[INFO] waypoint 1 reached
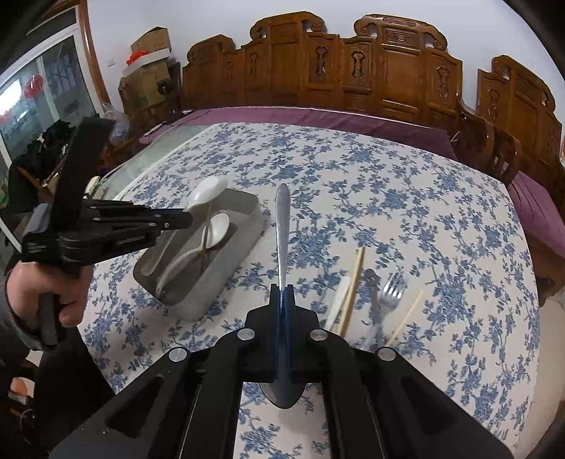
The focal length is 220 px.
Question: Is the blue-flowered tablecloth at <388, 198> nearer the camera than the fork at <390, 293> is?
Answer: No

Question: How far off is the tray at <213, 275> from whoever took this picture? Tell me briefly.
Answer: Somewhere near 265 millimeters.

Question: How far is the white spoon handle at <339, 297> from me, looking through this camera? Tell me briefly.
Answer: It's about 263 millimeters away.

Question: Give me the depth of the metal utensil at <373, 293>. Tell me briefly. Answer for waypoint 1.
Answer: Approximately 258 millimeters.

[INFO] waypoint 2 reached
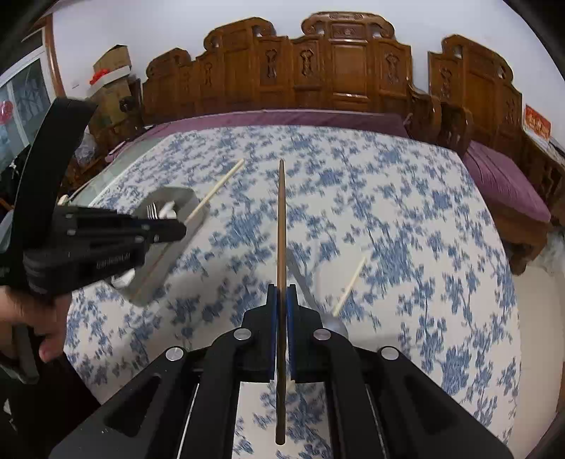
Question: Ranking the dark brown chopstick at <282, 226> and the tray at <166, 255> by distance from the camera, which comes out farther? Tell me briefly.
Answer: I think the tray.

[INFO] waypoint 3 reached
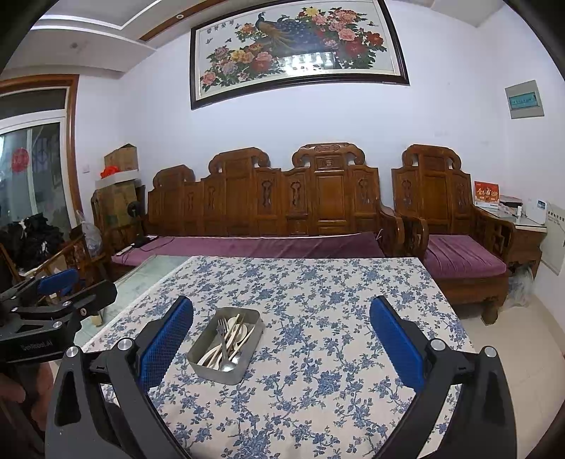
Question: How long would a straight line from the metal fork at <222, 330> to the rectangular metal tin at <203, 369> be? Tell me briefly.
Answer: Best guess: 154 millimeters.

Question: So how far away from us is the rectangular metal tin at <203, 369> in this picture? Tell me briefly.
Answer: I'd say 369 millimeters.

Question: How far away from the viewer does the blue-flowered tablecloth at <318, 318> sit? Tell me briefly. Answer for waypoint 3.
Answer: I'd estimate 564 millimeters.

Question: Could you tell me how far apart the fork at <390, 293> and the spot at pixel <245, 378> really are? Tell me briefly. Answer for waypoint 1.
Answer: It's about 245 millimeters.

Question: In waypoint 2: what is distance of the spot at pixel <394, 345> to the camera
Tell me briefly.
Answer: 196 millimeters or so.

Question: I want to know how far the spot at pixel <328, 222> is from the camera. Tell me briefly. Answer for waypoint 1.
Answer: Maybe 346 millimeters.

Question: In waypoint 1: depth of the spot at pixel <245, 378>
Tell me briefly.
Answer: Roughly 68 millimeters from the viewpoint.

